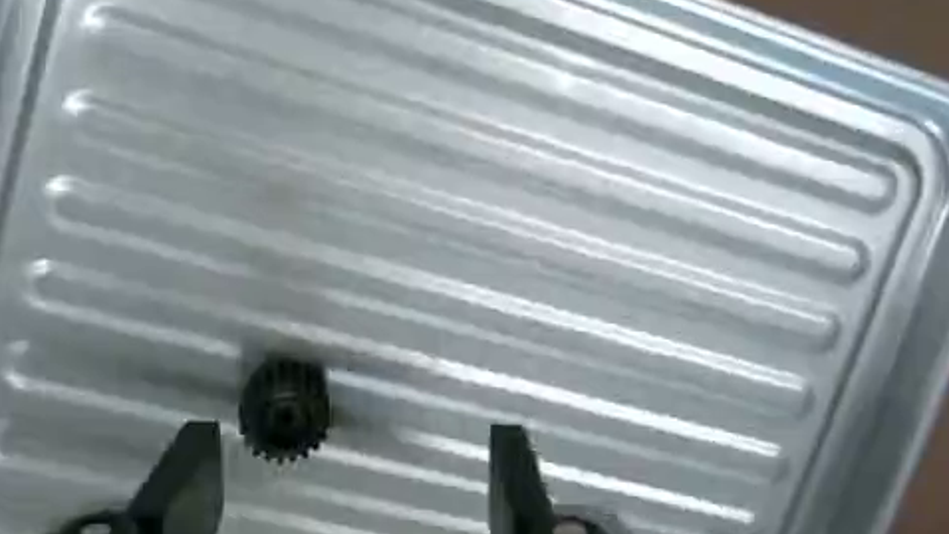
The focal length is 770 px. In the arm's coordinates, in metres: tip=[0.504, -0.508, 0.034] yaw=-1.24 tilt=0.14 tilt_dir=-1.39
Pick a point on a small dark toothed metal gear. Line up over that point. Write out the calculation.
Small dark toothed metal gear: at (286, 415)
Where the gripper would land: (347, 392)
Error right in the picture ≈ -0.015 m
Error up in the picture ≈ 0.001 m
Picture right, in the arm's axes = (cos(yaw), sin(yaw)) = (cos(-1.24), sin(-1.24)) = (0.325, -0.946)
Picture up, in the arm's axes = (-sin(yaw), cos(yaw)) = (0.946, 0.325)
Move = error right * picture right + error up * picture up = -0.015 * (0.325, -0.946) + 0.001 * (0.946, 0.325) = (-0.004, 0.015) m
Goal = tip + move = (0.504, -0.508) + (-0.004, 0.015) = (0.500, -0.493) m
Length of the move = sqrt((-0.004)^2 + 0.015^2) = 0.016 m
Lined up already (within 0.02 m)? 0.016 < 0.02, so yes
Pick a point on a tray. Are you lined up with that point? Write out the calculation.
Tray: at (257, 96)
Where the gripper would land: (347, 392)
Error right in the picture ≈ -0.020 m
Error up in the picture ≈ 0.072 m
Picture right, in the arm's axes = (cos(yaw), sin(yaw)) = (cos(-1.24), sin(-1.24)) = (0.325, -0.946)
Picture up, in the arm's axes = (-sin(yaw), cos(yaw)) = (0.946, 0.325)
Move = error right * picture right + error up * picture up = -0.020 * (0.325, -0.946) + 0.072 * (0.946, 0.325) = (0.062, 0.042) m
Goal = tip + move = (0.504, -0.508) + (0.062, 0.042) = (0.566, -0.466) m
Length of the move = sqrt(0.062^2 + 0.042^2) = 0.075 m
Lined up (within 0.02 m)? 0.075 >= 0.02, so no
